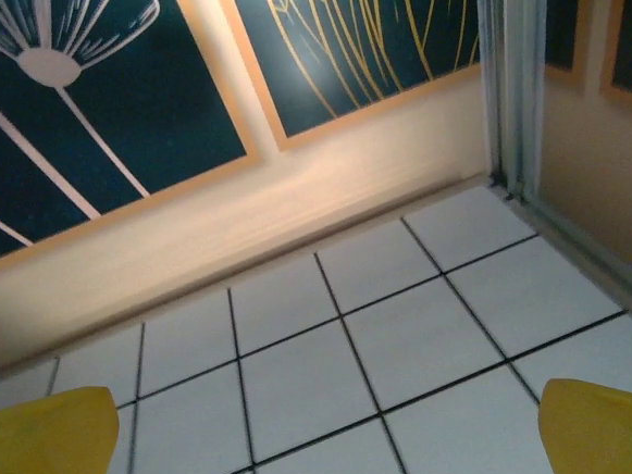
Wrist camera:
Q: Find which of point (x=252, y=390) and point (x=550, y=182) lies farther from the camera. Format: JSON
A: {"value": "point (x=550, y=182)"}
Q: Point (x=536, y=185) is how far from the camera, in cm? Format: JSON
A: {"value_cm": 45.5}
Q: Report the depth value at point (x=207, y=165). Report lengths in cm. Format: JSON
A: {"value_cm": 42.8}
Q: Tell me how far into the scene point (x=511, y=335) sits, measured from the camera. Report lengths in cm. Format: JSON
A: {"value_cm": 32.2}
